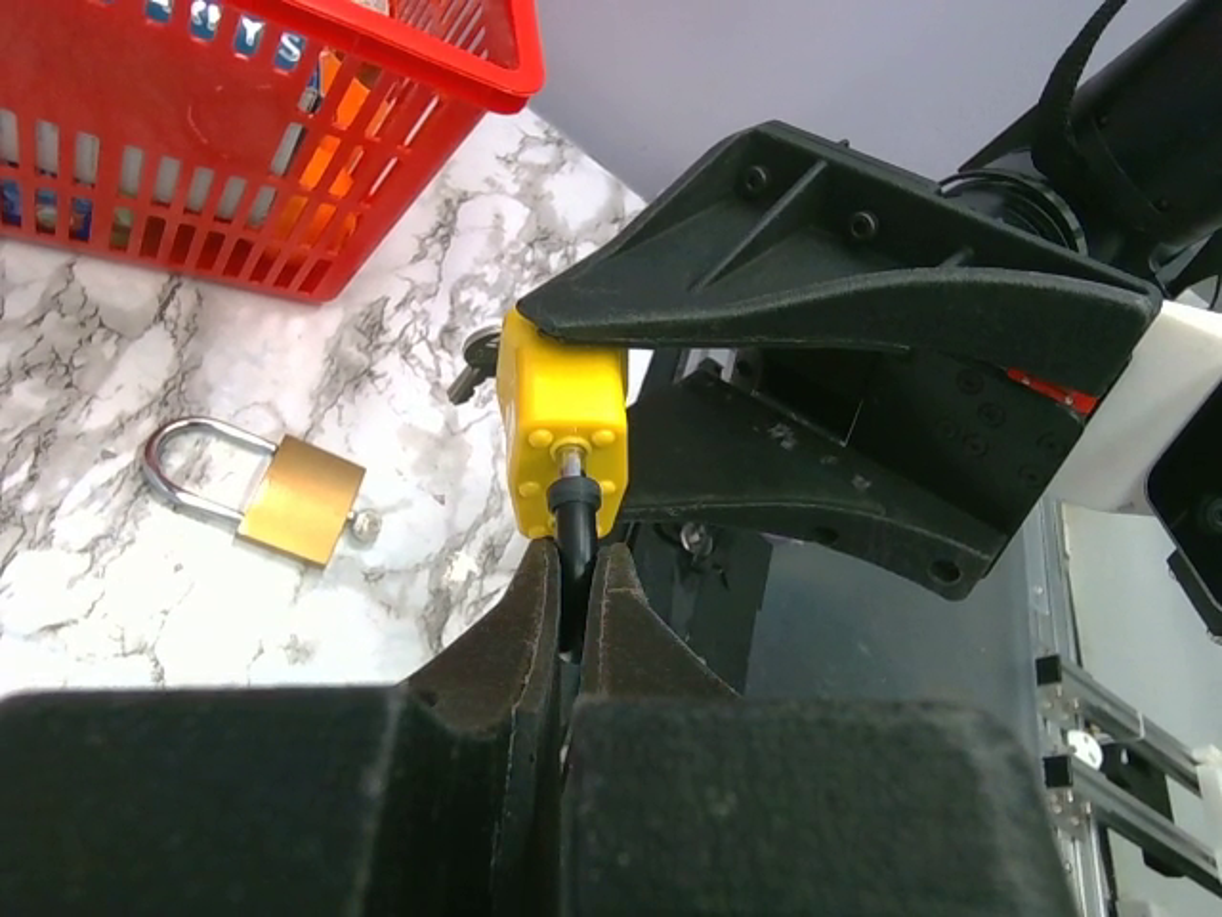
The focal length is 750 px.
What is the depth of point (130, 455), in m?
0.39
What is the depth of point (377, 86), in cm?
32.5
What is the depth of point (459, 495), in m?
0.50
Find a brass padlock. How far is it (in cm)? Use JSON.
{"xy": [298, 511], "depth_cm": 41.6}
